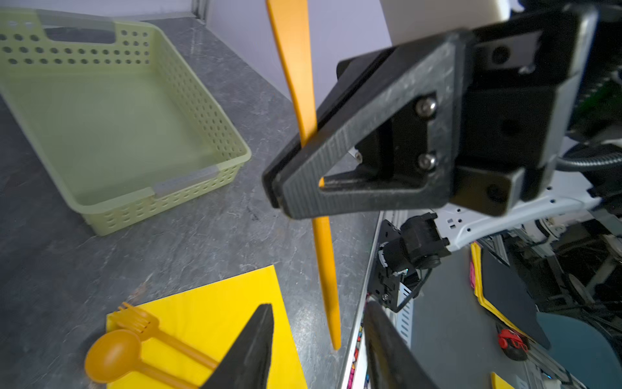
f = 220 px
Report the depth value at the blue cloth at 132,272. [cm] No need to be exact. no blue cloth visible
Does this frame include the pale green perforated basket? yes
